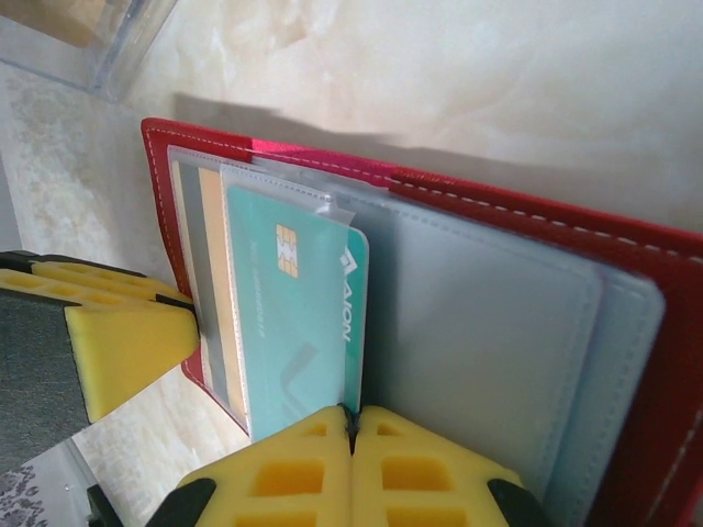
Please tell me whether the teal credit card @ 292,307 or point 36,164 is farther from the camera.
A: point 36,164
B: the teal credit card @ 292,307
A: point 36,164
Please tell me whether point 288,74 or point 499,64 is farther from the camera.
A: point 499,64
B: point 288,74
B: point 288,74
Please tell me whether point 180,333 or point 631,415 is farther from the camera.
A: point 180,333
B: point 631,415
A: point 180,333
